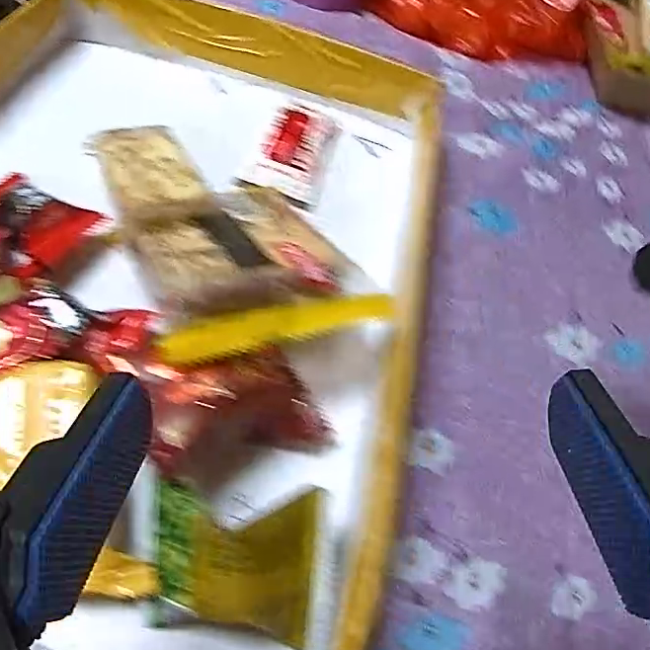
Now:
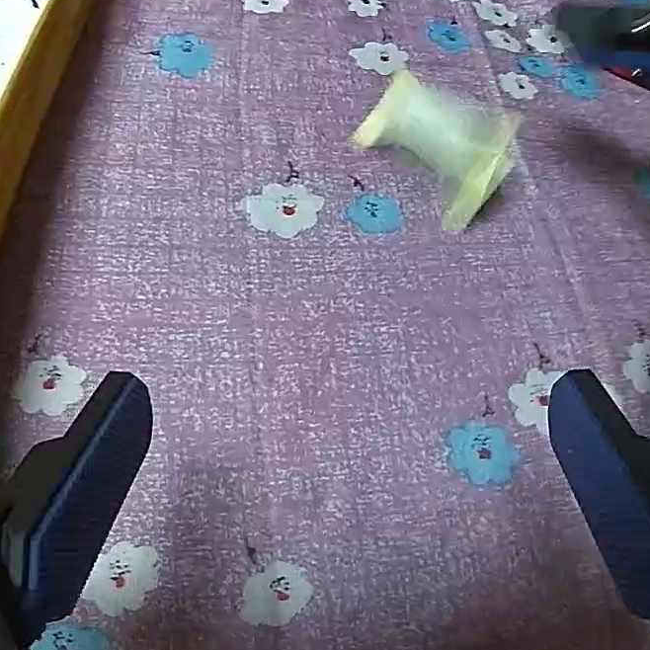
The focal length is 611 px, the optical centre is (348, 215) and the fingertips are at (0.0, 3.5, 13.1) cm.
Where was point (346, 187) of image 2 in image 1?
[612, 332]
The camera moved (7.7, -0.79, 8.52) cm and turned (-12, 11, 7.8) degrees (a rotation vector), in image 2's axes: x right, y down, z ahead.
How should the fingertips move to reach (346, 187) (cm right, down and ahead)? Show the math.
Match in image 1: (612, 332)
Lens distortion: too large to triangulate
Depth by eye ≈ 21.7 cm
Right of the camera = (x - centre x) * depth / focal length = (346 - 348) * 21.7 / 611 = -0.1 cm
Down from the camera = (y - centre y) * depth / focal length = (187 - 215) * 21.7 / 611 = -1.0 cm
Offset = (right, down, depth) - fingertips = (-0.1, -1.0, 21.7) - (0.0, 3.5, 13.1) = (-0.1, -4.5, 8.6) cm
Between the fingers? no
